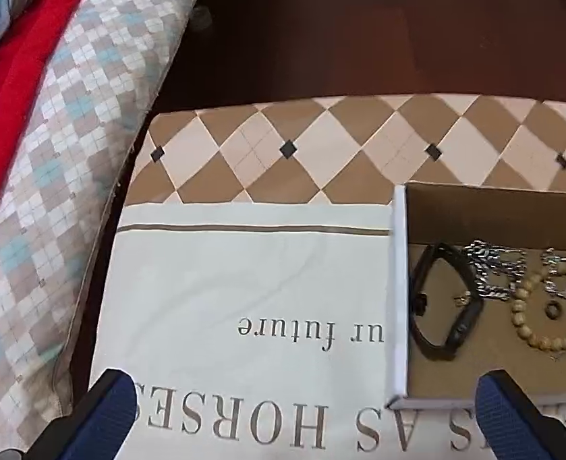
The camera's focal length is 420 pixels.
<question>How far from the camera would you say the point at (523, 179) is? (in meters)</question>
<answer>0.299 m or so.</answer>
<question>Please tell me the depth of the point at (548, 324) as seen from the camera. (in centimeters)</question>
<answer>I'd say 24.1 cm.</answer>
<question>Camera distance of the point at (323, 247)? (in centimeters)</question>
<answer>Somewhere near 29.7 cm.</answer>
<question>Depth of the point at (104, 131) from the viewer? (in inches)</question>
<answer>Close to 16.2 in.</answer>
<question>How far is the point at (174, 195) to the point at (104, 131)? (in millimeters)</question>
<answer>About 147 mm.</answer>
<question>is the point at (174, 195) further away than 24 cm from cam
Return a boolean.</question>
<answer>True</answer>
